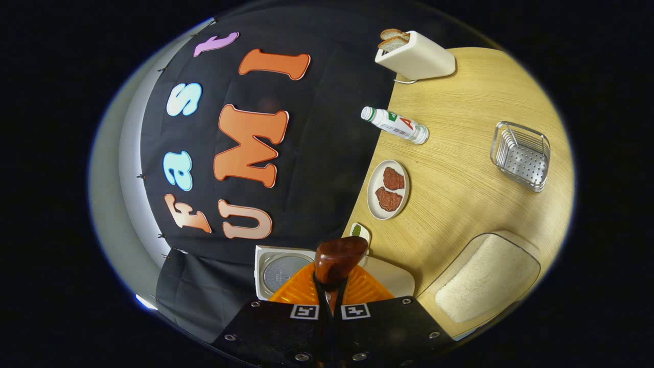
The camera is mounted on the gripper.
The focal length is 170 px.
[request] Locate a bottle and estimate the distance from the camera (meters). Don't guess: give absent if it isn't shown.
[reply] (395,124), 0.34 meters
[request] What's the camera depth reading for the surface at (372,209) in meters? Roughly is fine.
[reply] 0.55
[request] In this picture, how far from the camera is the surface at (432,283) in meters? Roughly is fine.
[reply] 0.27
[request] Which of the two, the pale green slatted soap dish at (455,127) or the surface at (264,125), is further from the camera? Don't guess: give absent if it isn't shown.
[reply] absent
